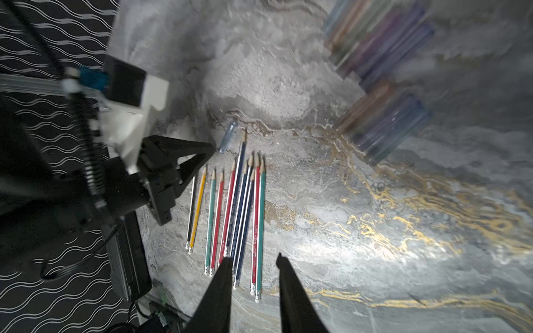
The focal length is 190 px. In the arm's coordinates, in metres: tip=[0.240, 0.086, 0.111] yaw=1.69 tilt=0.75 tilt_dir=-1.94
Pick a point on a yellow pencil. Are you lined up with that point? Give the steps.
Yellow pencil: pixel (202, 184)
Going straight down, the gripper lands at: (330, 208)
Gap right in the picture ≈ -0.204 m
Gap up in the picture ≈ -0.012 m, after correcting for the viewing angle (in raw pixels, the point is above the landing spot)
Picture right, in the arm's axes = (cos(yaw), sin(yaw)) = (cos(1.69), sin(1.69)) = (-0.119, 0.993)
Picture up, in the arm's axes = (-sin(yaw), cos(yaw)) = (-0.993, -0.119)
Move = gap right × picture right + gap up × picture up = -0.204 × (-0.119, 0.993) + (-0.012) × (-0.993, -0.119) = (0.036, -0.201) m
New position = tip + move = (0.240, 0.086) + (0.036, -0.201) = (0.276, -0.115) m
Length of the move = √(0.036² + (-0.201)²) = 0.204 m
Lined up (within 0.02 m)? 0.204 ≥ 0.02, so no
